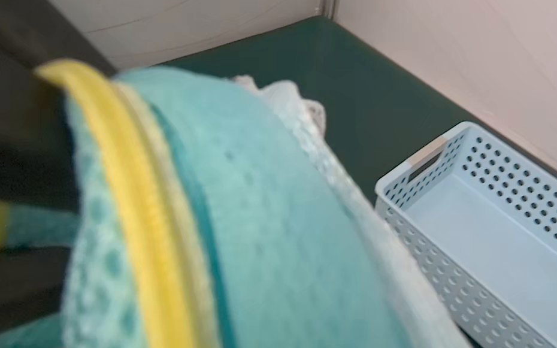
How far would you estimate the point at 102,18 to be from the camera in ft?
2.05

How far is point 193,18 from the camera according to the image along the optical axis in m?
0.71

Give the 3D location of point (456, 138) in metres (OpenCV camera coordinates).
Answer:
(0.239, -0.045, 0.504)

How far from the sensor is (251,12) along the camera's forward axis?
771 mm

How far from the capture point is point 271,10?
798 millimetres

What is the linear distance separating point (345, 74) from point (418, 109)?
14.6cm

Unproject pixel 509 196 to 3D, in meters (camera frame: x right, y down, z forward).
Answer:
(0.327, 0.028, 0.515)

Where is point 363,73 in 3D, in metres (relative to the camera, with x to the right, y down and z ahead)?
(0.166, -0.176, 0.751)

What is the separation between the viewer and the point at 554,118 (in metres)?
0.60

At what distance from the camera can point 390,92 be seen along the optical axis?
0.72 metres

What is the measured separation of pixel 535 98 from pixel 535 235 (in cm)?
25.0

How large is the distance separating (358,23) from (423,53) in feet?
0.54

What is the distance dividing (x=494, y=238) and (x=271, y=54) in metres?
0.48

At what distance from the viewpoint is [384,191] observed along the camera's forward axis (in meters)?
0.42

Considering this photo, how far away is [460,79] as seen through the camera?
71.2 cm

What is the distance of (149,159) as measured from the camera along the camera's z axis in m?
0.06

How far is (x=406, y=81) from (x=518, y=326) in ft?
1.67
